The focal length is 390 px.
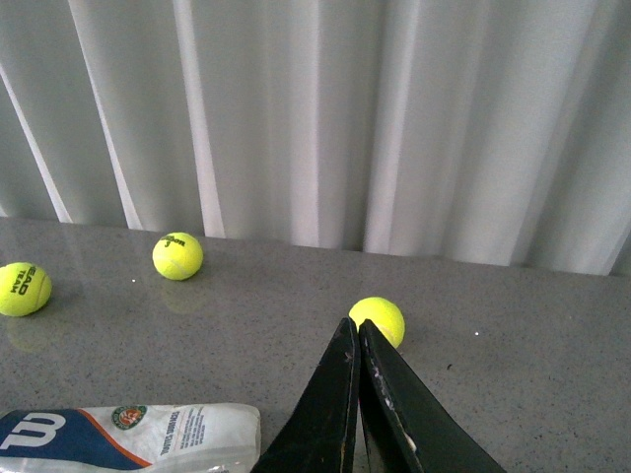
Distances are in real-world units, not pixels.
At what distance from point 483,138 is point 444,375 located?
33.2 centimetres

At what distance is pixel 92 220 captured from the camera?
0.725 metres

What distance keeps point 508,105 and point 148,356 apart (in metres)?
0.553

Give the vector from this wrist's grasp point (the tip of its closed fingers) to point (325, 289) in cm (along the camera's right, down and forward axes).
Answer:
(0.7, 4.7, 47.3)

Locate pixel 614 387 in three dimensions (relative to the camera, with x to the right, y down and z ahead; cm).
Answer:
(33.3, 16.3, 43.3)

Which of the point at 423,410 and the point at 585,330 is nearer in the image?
the point at 423,410

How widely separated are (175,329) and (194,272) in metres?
0.106

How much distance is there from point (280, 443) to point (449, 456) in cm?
2.6

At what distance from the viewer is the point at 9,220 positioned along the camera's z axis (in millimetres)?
720

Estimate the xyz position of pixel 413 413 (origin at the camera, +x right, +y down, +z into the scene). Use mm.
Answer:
(17, 30, 67)

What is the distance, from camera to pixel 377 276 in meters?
0.604

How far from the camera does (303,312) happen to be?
0.527 m

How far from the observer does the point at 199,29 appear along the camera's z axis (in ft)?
1.612

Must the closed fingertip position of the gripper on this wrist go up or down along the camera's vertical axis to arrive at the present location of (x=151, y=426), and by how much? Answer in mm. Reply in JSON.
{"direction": "down", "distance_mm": 130}

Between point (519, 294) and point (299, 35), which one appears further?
point (519, 294)

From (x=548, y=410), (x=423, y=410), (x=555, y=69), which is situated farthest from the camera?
(x=555, y=69)

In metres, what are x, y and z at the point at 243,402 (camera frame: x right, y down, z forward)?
(-0.076, 0.167, 0.406)

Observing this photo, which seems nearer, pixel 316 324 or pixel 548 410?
pixel 548 410

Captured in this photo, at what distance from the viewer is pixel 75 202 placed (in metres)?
0.692

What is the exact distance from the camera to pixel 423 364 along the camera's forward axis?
1.495 feet

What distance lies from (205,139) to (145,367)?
323mm

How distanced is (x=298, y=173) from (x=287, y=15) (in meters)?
0.216

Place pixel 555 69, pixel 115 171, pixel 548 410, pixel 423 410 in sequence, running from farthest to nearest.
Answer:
pixel 115 171
pixel 555 69
pixel 548 410
pixel 423 410

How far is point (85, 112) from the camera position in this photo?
0.610m

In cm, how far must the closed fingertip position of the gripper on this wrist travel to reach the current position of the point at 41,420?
33.2

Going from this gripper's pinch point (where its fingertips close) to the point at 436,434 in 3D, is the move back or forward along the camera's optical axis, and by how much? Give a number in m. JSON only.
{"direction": "back", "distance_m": 0.038}

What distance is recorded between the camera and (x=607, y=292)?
0.582 meters
